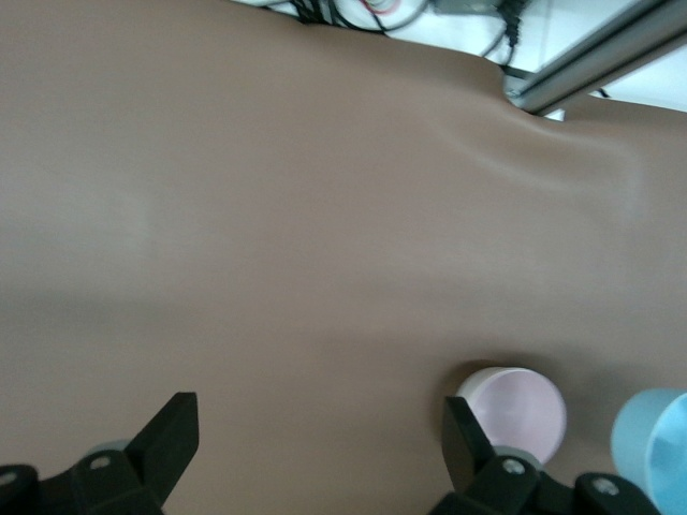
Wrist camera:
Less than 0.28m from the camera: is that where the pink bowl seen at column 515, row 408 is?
No.
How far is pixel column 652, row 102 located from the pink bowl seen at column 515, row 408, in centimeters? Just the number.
43.1
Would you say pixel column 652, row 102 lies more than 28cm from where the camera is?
Yes.
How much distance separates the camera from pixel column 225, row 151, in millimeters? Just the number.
456
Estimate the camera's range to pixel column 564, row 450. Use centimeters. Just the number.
51.9
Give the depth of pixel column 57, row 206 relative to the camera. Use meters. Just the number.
0.431
